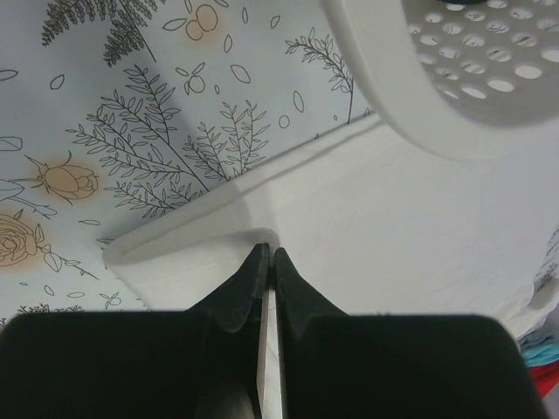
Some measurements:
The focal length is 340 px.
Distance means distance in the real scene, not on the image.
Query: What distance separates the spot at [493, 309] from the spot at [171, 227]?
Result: About 45.5 centimeters, straight-line.
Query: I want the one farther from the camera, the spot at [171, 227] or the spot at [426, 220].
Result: Looks like the spot at [426, 220].
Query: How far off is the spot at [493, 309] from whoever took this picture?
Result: Somewhere near 44.6 centimeters.
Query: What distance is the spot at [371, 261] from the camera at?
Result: It's about 26.5 centimeters away.
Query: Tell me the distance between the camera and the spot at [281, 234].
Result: Approximately 20.7 centimeters.
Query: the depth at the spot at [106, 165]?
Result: Looks like 14.1 centimeters.
